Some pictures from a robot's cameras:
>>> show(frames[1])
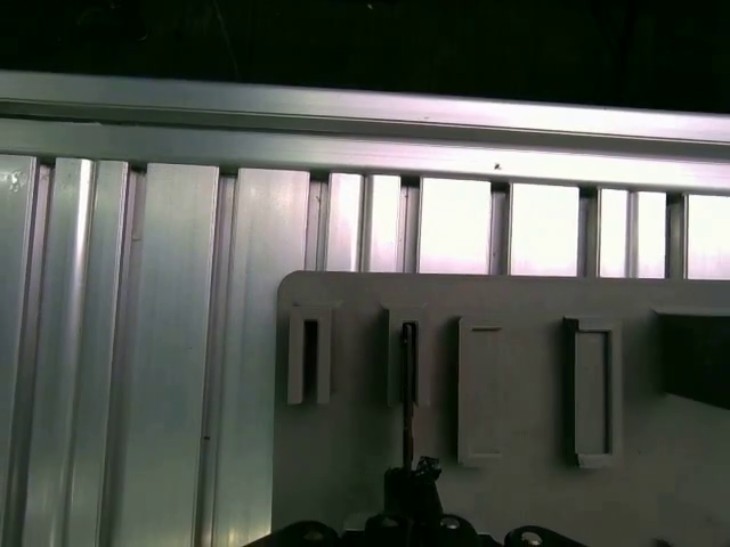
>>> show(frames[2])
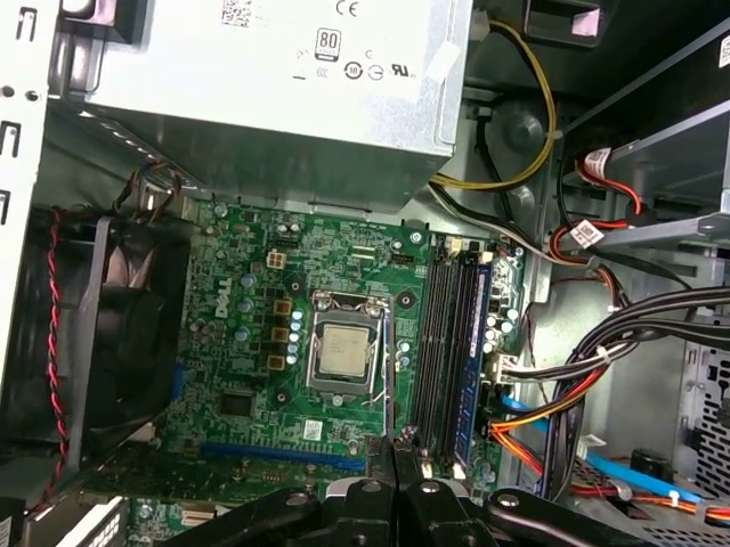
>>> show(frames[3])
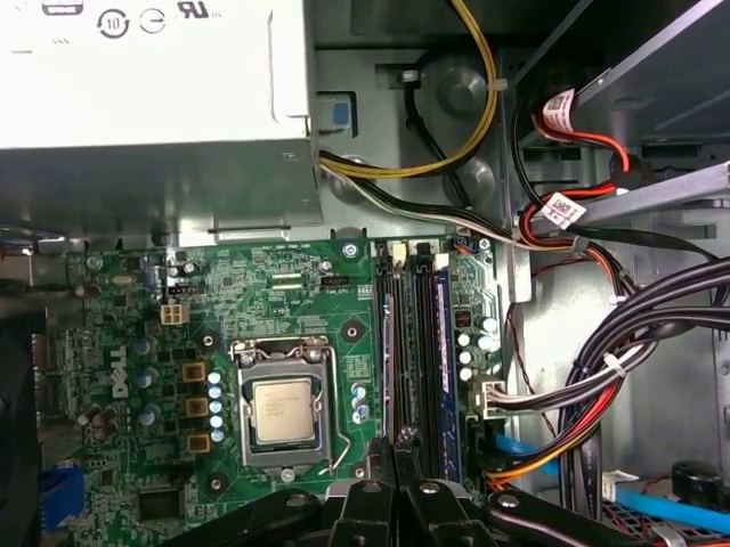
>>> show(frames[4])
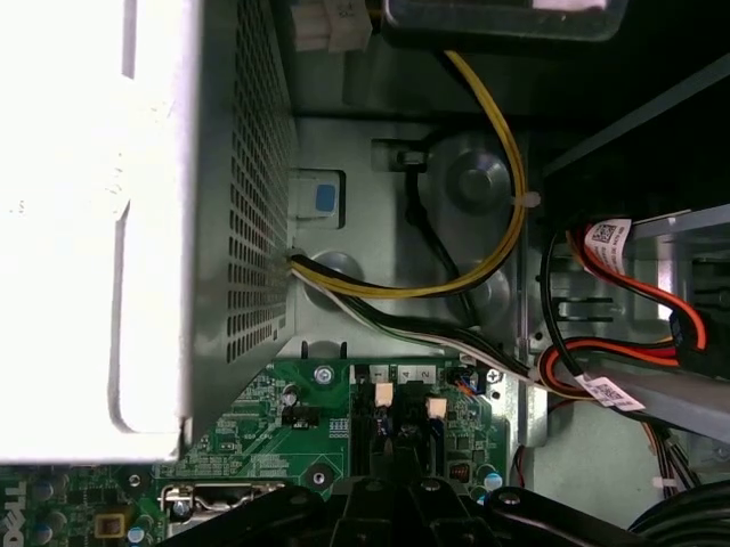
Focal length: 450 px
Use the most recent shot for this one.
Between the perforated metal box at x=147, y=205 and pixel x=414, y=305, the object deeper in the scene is pixel x=414, y=305.
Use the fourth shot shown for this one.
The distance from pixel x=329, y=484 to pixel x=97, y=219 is 7 inches.
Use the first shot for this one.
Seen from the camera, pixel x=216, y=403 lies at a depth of 7 inches.
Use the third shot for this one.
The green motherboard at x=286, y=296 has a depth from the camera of 9 inches.
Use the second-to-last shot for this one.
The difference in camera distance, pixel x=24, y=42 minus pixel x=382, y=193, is -5 inches.
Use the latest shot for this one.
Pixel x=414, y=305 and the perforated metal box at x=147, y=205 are 6 inches apart.
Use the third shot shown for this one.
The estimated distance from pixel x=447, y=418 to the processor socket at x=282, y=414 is 3 inches.
